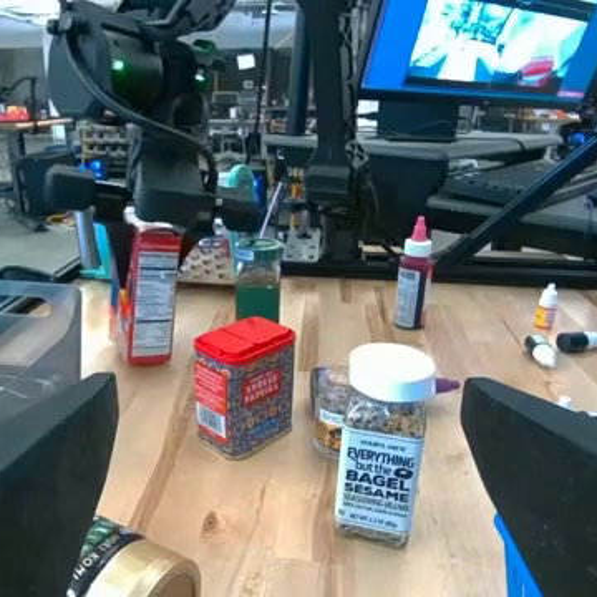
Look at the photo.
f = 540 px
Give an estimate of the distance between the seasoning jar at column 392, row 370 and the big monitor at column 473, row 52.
100.4 cm
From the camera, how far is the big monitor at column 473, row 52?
105.9 cm
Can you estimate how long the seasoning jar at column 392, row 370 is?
12.3 cm
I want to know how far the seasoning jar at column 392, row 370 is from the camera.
29.9 cm
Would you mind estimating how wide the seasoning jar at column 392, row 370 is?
4.4 cm
